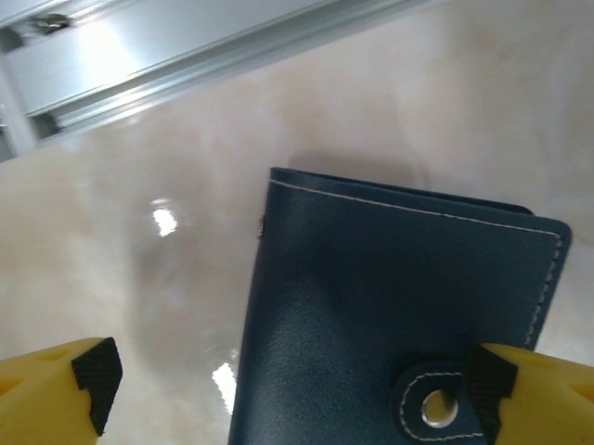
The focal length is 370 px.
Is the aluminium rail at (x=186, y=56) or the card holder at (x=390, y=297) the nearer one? the card holder
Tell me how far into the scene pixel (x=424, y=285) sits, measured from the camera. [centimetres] 8.9 centimeters
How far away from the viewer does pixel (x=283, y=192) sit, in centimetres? 9.0 centimeters
